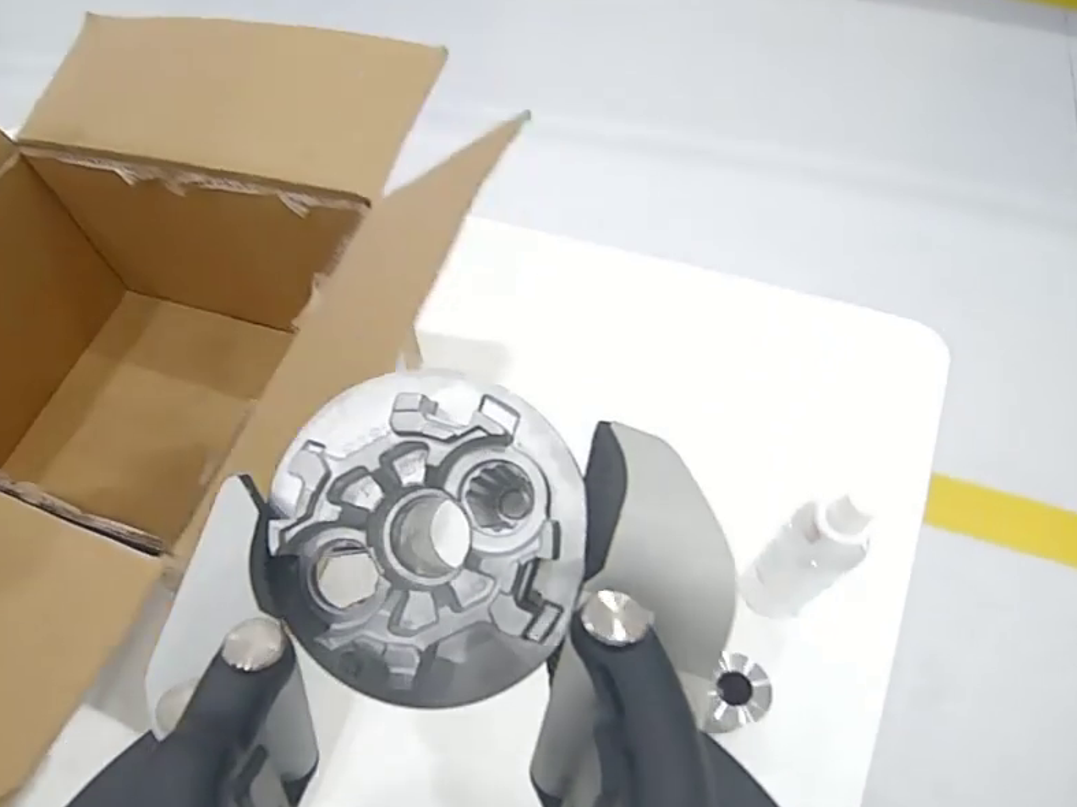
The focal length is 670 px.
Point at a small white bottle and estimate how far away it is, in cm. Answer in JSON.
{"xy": [821, 540], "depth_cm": 31.5}
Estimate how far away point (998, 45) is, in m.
1.489
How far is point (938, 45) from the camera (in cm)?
151.8
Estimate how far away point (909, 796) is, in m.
0.839
